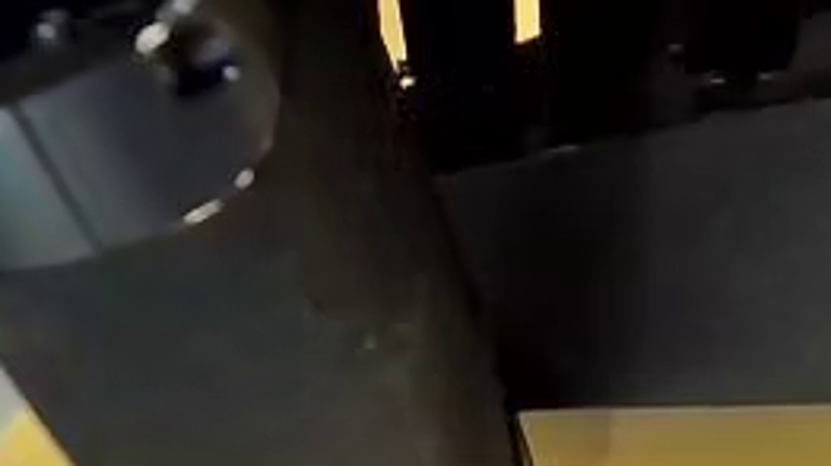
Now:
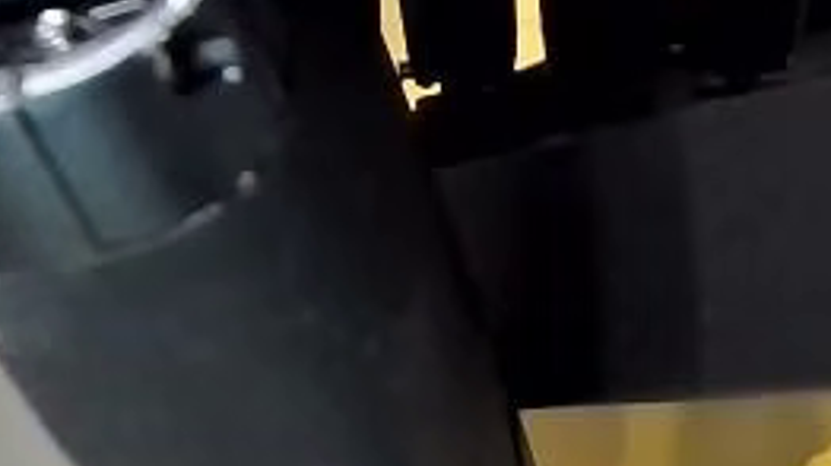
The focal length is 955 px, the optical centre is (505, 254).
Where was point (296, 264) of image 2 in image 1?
on the gripper
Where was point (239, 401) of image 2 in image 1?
on the gripper
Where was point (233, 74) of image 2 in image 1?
on the gripper
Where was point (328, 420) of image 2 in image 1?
on the gripper
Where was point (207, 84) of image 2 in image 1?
on the gripper
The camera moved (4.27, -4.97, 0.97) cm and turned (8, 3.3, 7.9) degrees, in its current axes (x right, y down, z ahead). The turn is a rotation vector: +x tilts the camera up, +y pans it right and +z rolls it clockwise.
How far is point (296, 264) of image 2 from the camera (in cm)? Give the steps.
Match in image 1: it moves with the camera, so can't triangulate
Estimated depth ≈ 6.1 cm
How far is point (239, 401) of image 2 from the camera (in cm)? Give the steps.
Match in image 1: it moves with the camera, so can't triangulate
Estimated depth ≈ 6.4 cm
